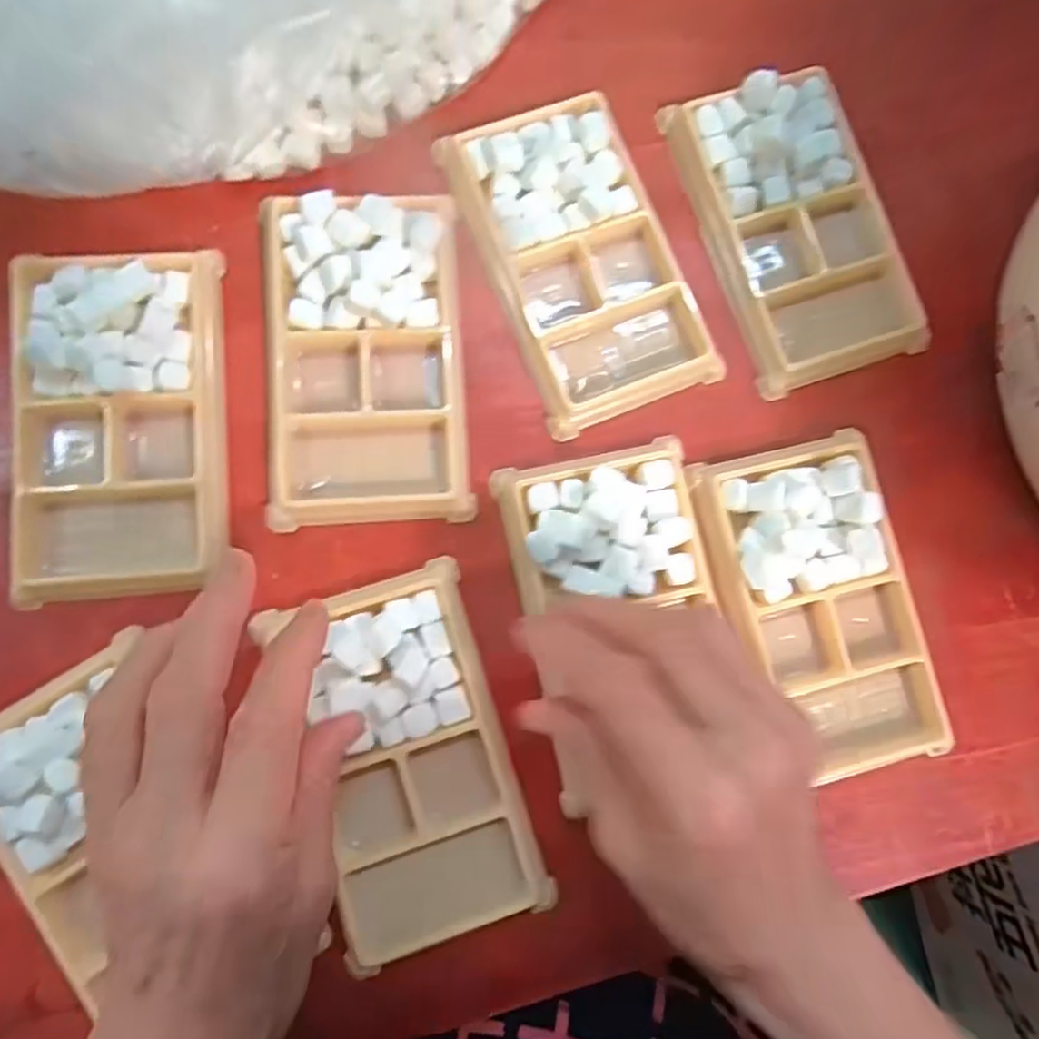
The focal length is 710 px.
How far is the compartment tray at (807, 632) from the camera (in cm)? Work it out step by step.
Edges: (768, 451), (862, 774)
Real size: about 13.7 cm
Size in the image = sqrt((862 - 768)^2 + (774 - 451)^2) = 336 px
Depth = focal length * real size / size in the image = 710 * 13.7 / 336 = 28.9 cm
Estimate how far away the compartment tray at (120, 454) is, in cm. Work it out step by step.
Edges: (113, 254), (113, 599)
Real size: about 13.0 cm
Size in the image = 599 - 254 = 345 px
Depth = focal length * real size / size in the image = 710 * 13.0 / 345 = 26.8 cm
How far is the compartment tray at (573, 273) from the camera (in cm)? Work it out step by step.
Edges: (517, 114), (641, 407)
Real size: about 13.4 cm
Size in the image = sqrt((641 - 517)^2 + (407 - 114)^2) = 318 px
Depth = focal length * real size / size in the image = 710 * 13.4 / 318 = 29.9 cm
